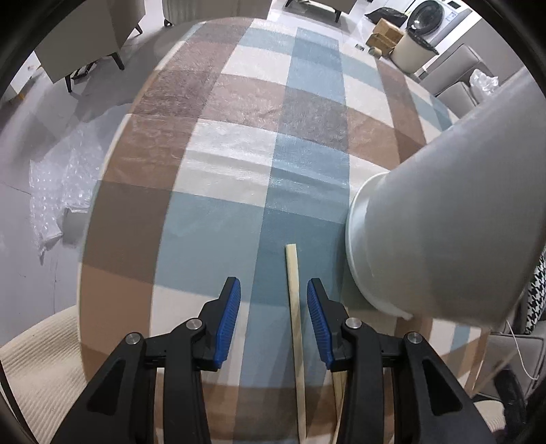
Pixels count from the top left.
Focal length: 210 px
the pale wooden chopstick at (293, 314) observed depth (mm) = 131
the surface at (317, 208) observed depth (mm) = 148
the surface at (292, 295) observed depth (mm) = 132
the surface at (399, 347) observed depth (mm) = 63
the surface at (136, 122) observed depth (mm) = 127
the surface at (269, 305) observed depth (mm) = 130
